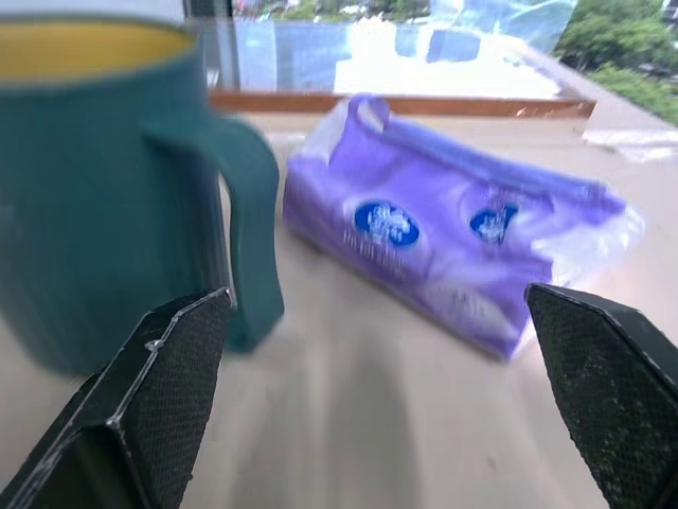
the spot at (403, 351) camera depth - 15.6 centimetres.
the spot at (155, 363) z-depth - 6.4 centimetres.
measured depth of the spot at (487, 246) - 15.4 centimetres.
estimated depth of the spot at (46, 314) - 11.5 centimetres.
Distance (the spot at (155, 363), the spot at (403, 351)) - 10.8 centimetres.
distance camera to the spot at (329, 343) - 15.7 centimetres.
